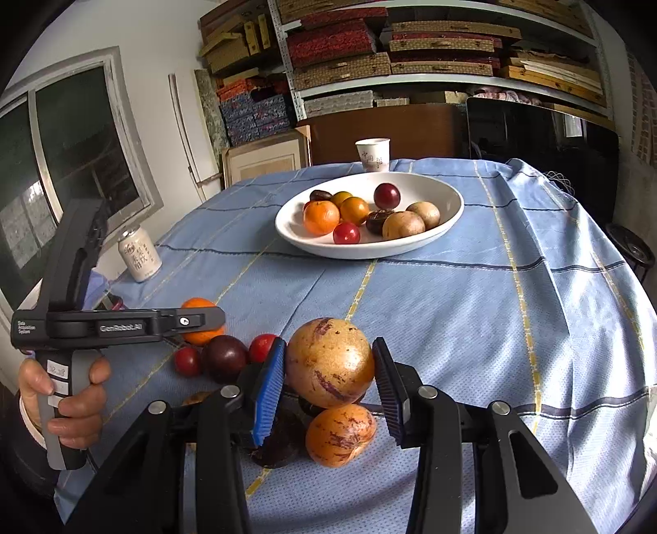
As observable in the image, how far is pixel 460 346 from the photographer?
17.0 centimetres

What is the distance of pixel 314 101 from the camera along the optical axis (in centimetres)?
118.3

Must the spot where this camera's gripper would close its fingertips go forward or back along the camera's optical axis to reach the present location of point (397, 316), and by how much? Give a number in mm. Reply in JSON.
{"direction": "forward", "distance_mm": 78}

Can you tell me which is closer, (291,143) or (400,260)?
(400,260)

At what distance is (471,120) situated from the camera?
869mm

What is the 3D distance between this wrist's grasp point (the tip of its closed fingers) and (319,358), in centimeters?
2.8

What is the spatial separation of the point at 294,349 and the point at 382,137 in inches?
52.70

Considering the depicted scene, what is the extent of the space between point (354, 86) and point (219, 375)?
141.2 cm

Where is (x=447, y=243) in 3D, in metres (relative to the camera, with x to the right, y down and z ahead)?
(0.139, -0.044, 0.276)

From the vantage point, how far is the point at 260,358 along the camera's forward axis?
0.172m

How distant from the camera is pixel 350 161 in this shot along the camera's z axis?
129.0cm

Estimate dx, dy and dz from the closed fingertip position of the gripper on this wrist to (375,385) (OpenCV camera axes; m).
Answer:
(0.030, 0.036, 0.033)

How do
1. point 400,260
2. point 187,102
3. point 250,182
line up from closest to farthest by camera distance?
point 400,260 < point 250,182 < point 187,102

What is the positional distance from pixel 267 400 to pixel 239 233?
380mm

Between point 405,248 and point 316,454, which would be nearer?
point 316,454

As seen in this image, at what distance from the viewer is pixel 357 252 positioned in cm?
24.4

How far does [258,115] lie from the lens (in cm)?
135.8

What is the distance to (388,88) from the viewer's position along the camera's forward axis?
1.082 m

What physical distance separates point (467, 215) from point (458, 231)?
0.053 metres

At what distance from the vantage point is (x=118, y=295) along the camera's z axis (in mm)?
344

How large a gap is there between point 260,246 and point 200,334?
0.196m

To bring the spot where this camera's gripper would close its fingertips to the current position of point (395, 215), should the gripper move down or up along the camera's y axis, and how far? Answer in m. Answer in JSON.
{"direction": "up", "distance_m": 0.105}

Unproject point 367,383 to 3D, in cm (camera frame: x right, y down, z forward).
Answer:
(1.6, 4.6, 10.5)

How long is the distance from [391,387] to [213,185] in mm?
1807

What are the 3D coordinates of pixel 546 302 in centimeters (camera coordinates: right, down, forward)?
(19.5, 2.0, 16.6)

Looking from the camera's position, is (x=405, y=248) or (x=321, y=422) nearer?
(x=321, y=422)

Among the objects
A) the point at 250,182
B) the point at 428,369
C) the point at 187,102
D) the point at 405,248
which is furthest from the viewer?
the point at 187,102
